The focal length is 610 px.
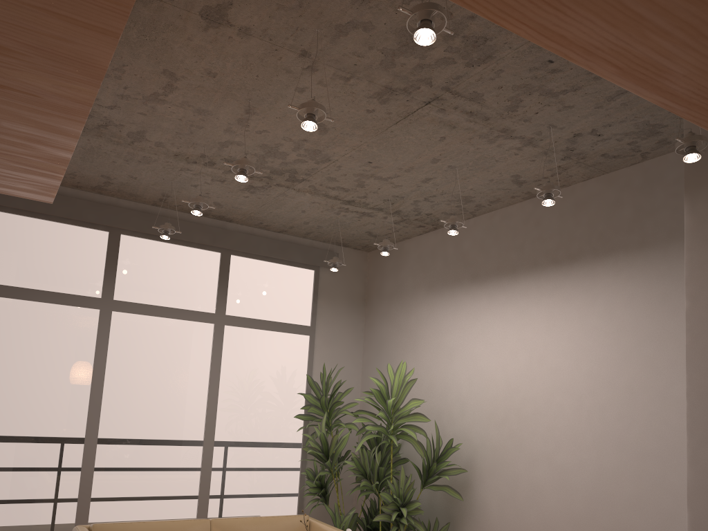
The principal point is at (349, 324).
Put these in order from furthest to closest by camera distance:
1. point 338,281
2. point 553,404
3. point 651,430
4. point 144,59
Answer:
1. point 338,281
2. point 553,404
3. point 651,430
4. point 144,59

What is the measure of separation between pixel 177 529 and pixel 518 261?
3222 millimetres

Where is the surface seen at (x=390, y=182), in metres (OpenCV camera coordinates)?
(0.31, -1.07, 4.61)

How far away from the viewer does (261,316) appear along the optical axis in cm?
602

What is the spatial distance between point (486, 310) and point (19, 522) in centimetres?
411

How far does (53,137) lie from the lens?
2.23 meters

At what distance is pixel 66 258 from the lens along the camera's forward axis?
5146mm

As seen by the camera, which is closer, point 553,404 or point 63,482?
point 553,404

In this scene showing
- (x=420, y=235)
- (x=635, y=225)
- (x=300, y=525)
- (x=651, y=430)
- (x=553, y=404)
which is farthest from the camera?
(x=420, y=235)

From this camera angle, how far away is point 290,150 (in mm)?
4128

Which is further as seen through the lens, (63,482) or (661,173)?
(63,482)

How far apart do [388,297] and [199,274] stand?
1.91 meters

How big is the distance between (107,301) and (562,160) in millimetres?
3822

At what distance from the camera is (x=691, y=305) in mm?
2847

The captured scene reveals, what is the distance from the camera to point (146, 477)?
534 cm

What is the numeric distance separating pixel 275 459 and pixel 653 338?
3.64 meters

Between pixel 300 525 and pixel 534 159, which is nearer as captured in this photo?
pixel 534 159

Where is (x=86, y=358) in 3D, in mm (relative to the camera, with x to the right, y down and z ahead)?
(-2225, 285, 5167)

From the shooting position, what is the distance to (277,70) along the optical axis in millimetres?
3134

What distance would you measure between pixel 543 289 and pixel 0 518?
14.9ft

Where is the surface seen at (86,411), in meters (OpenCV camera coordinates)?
(-2.21, 0.73, 5.14)

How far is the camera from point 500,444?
473cm

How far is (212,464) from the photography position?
5.66 metres
